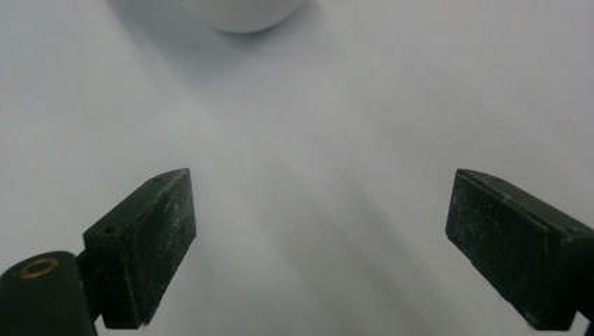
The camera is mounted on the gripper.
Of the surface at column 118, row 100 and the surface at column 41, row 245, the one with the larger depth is the surface at column 118, row 100.
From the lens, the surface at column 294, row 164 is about 5.6 inches away.
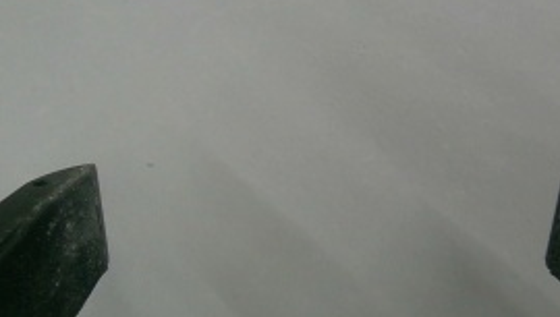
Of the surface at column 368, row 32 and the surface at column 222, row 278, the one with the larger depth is the surface at column 368, row 32.
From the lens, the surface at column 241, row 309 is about 4.5 inches away.
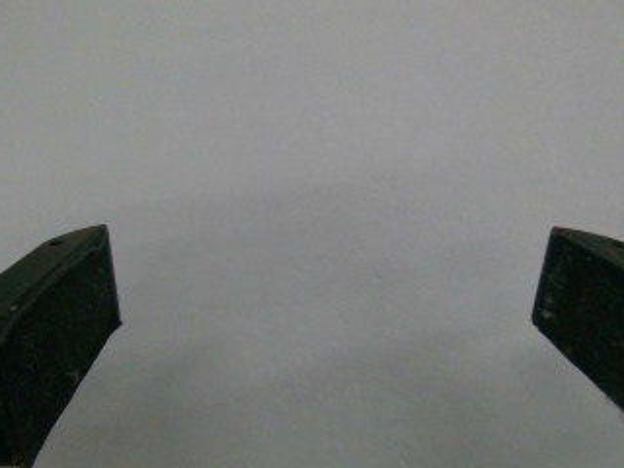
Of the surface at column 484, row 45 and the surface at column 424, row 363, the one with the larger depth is the surface at column 484, row 45.
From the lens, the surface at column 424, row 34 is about 8.6 inches away.
